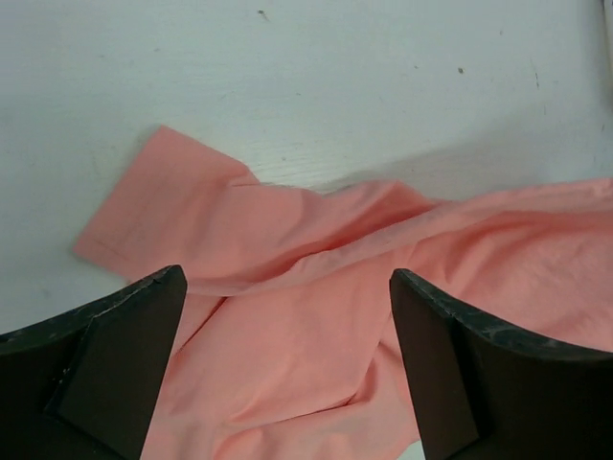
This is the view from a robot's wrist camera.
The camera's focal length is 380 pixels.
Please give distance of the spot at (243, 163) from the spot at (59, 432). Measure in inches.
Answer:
In the real scene, the spot at (243, 163) and the spot at (59, 432) are separated by 9.4 in, point to point.
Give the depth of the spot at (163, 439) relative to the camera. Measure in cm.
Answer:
In this image, the depth of the spot at (163, 439) is roughly 25.6 cm.
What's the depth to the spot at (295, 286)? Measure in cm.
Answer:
Along the camera's viewing axis, the spot at (295, 286) is 29.8 cm out.
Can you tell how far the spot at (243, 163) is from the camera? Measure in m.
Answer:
In camera coordinates, the spot at (243, 163) has a depth of 0.294 m.
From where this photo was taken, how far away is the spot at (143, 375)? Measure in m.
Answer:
The distance from the camera to the spot at (143, 375) is 0.114 m.
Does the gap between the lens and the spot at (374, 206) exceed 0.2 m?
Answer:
Yep.
